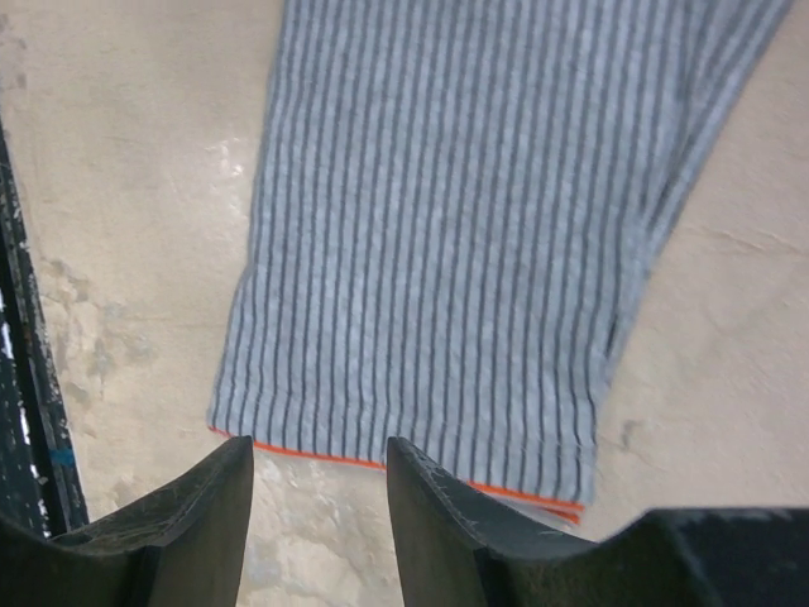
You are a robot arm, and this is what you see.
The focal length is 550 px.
From the wrist camera's view, on which side of the gripper, left or right, could another object sit without sharing the orange-red hem's side?
left

To grab the orange-red hem, should the gripper head left or right in the camera's view?
right

